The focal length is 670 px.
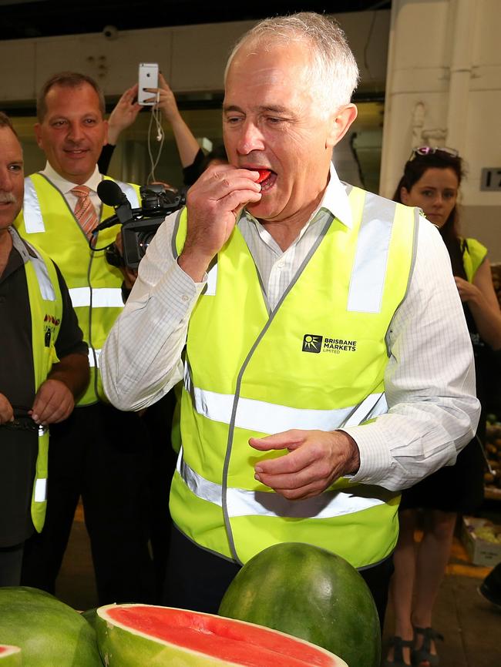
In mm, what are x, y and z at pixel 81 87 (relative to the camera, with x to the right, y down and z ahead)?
(-656, -954, 2611)

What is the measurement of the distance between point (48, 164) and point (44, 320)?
964mm

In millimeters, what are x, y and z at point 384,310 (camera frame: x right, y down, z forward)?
(251, -42, 1259)

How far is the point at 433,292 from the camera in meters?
1.28

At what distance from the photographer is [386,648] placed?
276 centimetres

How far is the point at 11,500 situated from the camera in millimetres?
1860

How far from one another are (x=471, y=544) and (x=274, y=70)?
131 inches

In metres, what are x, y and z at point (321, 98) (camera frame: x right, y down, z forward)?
(0.13, -0.45, 1.29)

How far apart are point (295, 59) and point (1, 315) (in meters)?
1.12

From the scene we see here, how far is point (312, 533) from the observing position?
126cm

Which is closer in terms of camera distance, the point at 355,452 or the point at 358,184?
the point at 355,452

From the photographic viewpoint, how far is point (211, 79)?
6.12m

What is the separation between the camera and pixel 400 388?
1.26m

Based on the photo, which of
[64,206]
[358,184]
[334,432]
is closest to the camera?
[334,432]

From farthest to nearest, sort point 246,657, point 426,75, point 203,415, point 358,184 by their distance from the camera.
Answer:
point 358,184 → point 426,75 → point 203,415 → point 246,657

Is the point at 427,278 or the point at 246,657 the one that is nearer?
the point at 246,657

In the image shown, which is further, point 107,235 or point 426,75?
point 426,75

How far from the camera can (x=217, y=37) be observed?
603cm

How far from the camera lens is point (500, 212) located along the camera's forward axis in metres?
4.92

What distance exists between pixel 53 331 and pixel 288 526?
1.14 metres

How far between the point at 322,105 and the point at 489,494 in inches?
138

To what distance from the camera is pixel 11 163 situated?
6.68ft

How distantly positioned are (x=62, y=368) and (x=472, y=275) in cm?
165
